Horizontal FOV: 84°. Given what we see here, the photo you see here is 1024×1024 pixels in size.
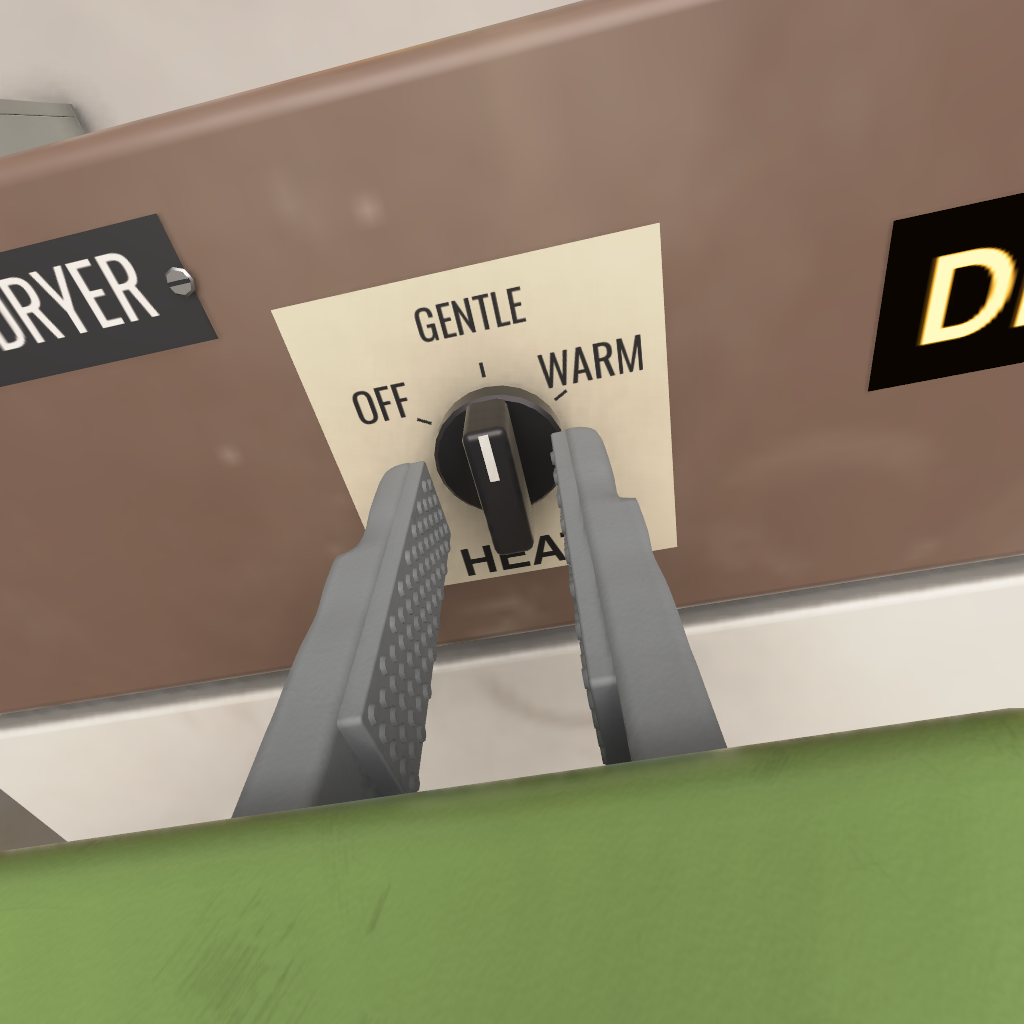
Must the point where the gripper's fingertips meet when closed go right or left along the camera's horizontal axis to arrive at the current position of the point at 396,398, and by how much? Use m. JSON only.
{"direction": "left", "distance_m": 0.026}

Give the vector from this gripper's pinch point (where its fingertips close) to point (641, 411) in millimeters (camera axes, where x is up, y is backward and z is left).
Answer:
(12, -1, -37)

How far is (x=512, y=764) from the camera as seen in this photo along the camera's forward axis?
0.757 ft

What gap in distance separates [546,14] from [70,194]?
0.10m

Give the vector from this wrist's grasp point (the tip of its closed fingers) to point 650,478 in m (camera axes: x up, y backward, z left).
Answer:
(-0.004, -0.013, -0.042)

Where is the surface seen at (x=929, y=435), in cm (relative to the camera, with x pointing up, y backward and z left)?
(2.1, -15.2, -11.3)

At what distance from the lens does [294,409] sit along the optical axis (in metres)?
0.15

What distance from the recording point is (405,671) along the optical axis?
8.9 cm

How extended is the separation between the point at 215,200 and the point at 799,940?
0.488ft

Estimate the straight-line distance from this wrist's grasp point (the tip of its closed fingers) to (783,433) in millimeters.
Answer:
77

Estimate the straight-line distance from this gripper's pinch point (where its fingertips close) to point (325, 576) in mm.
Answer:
72

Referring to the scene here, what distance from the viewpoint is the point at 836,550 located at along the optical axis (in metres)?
0.17

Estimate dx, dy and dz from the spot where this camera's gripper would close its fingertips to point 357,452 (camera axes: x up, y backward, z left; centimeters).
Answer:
(0.2, -0.7, 3.8)

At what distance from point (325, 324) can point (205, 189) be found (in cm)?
3.4

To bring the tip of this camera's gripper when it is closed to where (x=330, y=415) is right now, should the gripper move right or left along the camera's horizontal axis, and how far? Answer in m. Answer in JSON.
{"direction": "left", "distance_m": 0.044}

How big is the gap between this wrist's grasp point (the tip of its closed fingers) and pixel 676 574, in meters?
0.07

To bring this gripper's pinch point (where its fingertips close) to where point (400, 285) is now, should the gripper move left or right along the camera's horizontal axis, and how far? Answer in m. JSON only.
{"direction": "left", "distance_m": 0.022}

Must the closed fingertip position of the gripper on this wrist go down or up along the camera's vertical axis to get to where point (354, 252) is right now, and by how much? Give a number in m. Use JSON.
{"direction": "up", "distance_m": 0.044}

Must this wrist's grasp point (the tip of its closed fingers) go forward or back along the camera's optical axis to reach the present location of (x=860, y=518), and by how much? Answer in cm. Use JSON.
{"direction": "forward", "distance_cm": 2.2}

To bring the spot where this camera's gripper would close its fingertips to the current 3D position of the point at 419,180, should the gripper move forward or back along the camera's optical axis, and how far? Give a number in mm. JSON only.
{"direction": "back", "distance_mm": 27}
